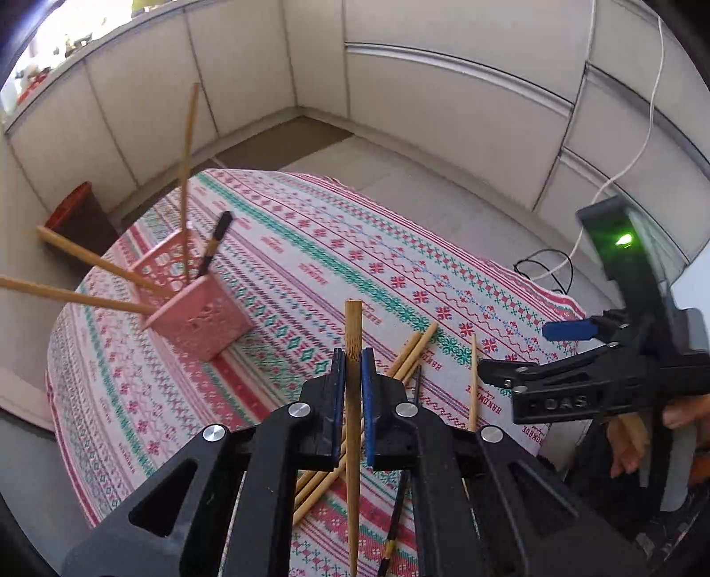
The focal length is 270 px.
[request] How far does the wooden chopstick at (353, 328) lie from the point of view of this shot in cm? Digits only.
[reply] 12.4
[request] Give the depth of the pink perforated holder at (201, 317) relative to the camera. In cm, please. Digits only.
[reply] 19.8
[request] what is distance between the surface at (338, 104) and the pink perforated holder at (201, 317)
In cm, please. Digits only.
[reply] 101.8
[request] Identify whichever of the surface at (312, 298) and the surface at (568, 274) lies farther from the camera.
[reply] surface at (568, 274)
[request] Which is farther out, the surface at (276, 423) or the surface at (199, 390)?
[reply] surface at (199, 390)
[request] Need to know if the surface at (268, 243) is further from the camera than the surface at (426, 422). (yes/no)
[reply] Yes
